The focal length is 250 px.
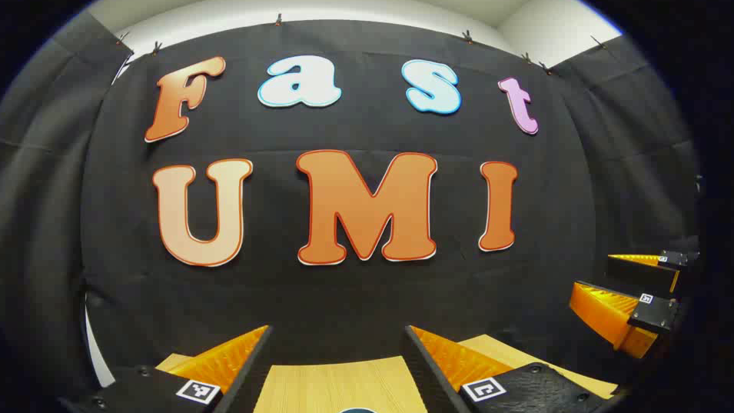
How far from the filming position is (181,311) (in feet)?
1.438

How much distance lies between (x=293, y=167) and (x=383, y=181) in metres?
0.212

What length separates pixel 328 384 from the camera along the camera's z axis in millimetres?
423

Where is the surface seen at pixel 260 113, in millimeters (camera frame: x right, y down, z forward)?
(-258, -273, 539)

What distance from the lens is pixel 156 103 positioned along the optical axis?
48.0 cm

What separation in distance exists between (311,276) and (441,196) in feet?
1.271

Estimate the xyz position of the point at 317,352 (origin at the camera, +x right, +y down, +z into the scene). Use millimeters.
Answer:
(-114, 415, 506)

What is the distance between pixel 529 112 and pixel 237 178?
3.250 feet

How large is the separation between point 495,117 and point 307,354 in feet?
3.160

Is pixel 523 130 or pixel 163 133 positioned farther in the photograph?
pixel 523 130

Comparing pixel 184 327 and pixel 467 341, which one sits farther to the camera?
pixel 467 341

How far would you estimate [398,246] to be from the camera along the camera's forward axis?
22.16 inches

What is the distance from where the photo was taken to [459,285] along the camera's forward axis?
1.943 feet

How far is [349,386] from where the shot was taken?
41.8cm

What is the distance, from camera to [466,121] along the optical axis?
656 mm

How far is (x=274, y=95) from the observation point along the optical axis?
0.552 meters

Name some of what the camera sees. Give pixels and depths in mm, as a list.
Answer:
- wooden desk (307, 401): 344 mm
